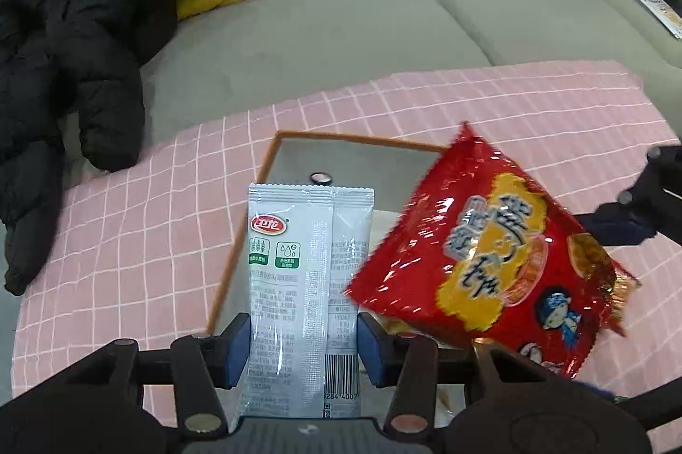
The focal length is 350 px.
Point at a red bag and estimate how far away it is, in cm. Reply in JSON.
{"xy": [493, 262], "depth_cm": 14.6}
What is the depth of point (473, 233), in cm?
14.8
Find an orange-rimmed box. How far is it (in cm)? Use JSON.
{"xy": [266, 168], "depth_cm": 28.5}
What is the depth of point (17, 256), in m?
0.377
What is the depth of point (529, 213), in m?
0.146
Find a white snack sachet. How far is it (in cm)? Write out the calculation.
Position in the image: (305, 271)
Edges: (249, 299), (351, 303)
Size in the image = √((351 − 249)² + (303 − 299)²) = 102 px
Actual size ≈ 4.8 cm
Distance = focal length × actual size / size in the image = 350 × 4.8 / 102 = 16.5 cm
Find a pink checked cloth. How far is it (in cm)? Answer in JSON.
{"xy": [126, 253], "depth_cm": 38.8}
